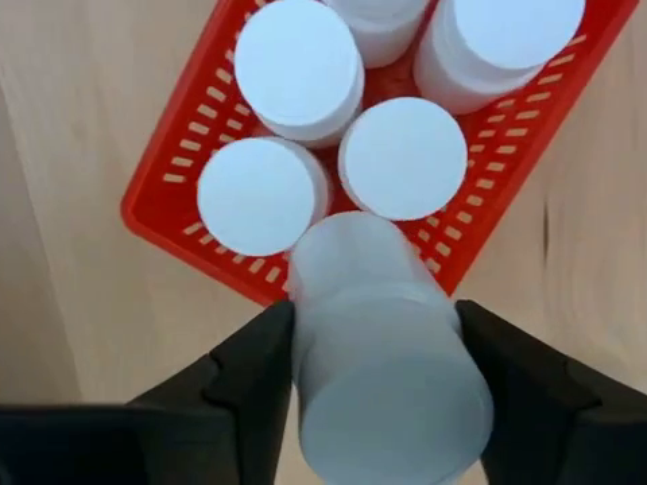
**Let me know the depth of the point at <605, 62>.**
approximately 19.2cm

**Let me know the depth of the point at <508, 284>.**
approximately 20.6cm

**Let me know the depth of the point at <205, 152>.**
approximately 16.3cm

**Let me know the depth of the point at <0, 303>.**
approximately 22.4cm

**Let me know the depth of the point at <33, 50>.**
approximately 20.8cm

**Let me know the depth of the point at <515, 170>.**
approximately 14.2cm

